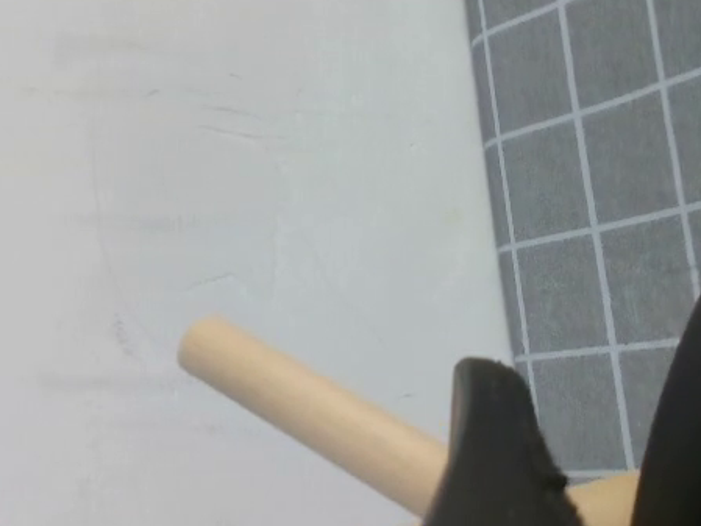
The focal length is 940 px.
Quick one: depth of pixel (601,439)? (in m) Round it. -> 0.38 m
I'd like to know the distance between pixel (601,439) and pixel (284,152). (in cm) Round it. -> 17 cm
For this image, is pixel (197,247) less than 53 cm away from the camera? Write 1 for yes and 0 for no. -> 1
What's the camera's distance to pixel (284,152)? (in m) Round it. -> 0.37 m
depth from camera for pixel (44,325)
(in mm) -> 304 mm
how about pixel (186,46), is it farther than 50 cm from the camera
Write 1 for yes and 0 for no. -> 0
